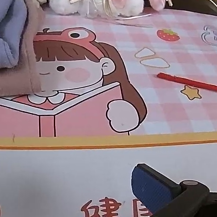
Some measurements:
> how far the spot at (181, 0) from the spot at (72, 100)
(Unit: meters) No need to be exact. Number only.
0.38
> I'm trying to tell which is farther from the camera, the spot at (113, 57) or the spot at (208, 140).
spot at (113, 57)
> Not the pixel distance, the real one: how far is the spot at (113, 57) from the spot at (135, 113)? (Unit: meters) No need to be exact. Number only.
0.10
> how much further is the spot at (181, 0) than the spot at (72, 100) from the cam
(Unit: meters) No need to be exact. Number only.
0.25
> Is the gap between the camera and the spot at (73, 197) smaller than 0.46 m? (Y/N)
Y
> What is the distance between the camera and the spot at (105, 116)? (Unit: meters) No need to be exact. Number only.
0.27
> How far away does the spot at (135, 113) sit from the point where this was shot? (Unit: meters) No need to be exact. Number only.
0.28
